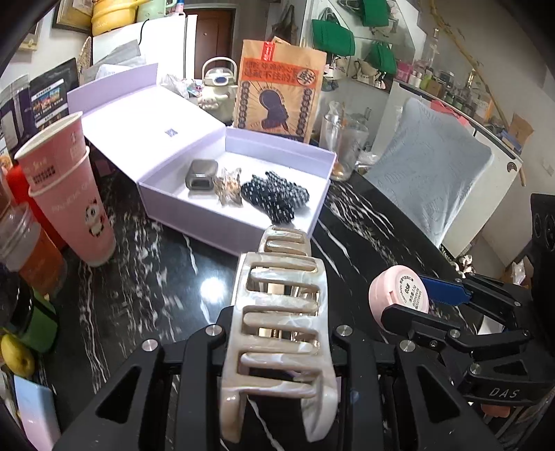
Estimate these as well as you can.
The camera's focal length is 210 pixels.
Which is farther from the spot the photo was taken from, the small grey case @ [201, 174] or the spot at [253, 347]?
The small grey case @ [201, 174].
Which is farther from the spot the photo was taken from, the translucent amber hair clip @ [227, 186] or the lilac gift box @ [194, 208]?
The translucent amber hair clip.
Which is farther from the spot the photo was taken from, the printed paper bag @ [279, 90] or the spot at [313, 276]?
The printed paper bag @ [279, 90].
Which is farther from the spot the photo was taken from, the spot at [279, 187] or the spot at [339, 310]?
The spot at [279, 187].
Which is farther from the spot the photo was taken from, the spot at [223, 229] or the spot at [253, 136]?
The spot at [253, 136].
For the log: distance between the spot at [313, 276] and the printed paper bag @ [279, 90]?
0.370 metres.
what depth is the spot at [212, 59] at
0.397 metres.
